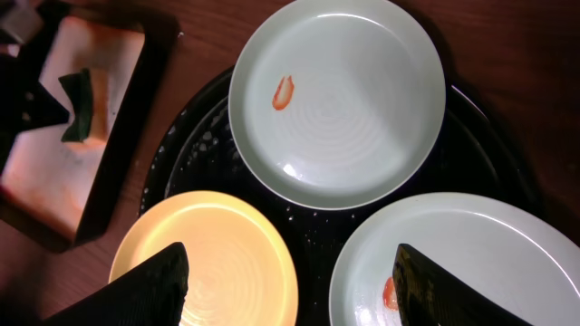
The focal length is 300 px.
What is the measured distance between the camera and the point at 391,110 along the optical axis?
0.25 meters

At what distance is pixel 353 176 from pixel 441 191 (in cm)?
7.4

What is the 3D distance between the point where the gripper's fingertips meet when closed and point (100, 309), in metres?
0.05

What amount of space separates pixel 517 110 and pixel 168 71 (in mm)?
351

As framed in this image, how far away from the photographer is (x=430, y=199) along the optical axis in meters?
0.23

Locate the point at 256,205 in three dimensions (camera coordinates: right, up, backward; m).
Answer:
(-0.031, -0.043, -0.294)

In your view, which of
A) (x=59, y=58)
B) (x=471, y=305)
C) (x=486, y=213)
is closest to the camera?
(x=471, y=305)

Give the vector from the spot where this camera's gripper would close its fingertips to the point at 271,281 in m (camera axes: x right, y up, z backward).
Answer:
(-0.015, -0.076, -0.177)

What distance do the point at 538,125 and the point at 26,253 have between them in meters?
0.58

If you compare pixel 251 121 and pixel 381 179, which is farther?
pixel 251 121

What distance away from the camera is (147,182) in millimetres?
314

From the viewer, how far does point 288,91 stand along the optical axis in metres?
0.28

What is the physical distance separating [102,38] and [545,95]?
46.8 cm

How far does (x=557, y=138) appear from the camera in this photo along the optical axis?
23.1 centimetres

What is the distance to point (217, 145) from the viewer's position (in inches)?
12.26

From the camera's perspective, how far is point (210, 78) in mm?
327

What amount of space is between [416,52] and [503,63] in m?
0.08

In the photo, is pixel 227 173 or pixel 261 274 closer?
pixel 261 274

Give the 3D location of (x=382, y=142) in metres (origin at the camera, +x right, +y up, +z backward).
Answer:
(0.082, 0.016, -0.253)

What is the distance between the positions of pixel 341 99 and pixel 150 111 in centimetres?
22.4

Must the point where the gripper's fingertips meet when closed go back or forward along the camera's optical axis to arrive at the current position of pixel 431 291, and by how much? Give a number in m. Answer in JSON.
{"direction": "back", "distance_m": 0.020}

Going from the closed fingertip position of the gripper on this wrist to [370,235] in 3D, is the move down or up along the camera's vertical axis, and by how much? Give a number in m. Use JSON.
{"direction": "down", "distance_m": 0.027}

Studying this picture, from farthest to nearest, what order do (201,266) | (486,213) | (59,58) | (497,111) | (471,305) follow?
1. (59,58)
2. (201,266)
3. (497,111)
4. (486,213)
5. (471,305)

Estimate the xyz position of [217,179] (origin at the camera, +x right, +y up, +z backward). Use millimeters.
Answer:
(-72, -19, -308)

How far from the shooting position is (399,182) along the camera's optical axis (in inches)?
9.31

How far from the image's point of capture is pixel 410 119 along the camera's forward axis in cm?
24.3

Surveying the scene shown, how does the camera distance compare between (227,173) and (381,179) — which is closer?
(381,179)
